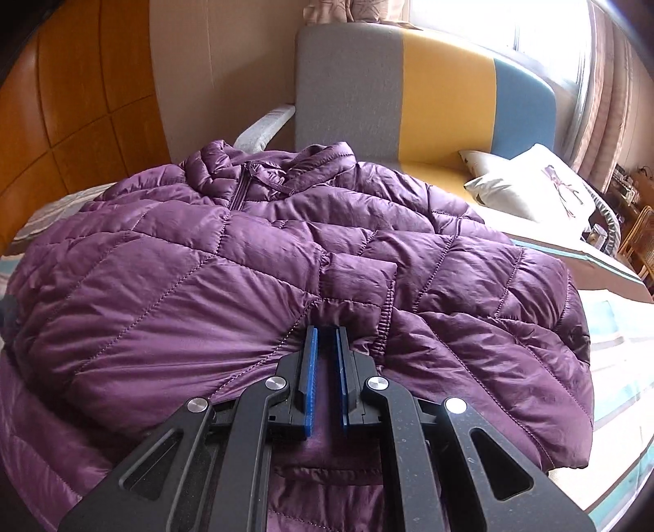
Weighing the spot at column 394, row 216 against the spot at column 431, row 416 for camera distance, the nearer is the spot at column 431, row 416.
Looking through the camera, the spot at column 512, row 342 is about 10.3 cm away.
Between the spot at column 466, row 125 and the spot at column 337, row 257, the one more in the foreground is the spot at column 337, row 257.
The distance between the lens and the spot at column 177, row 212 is 14.5 cm.
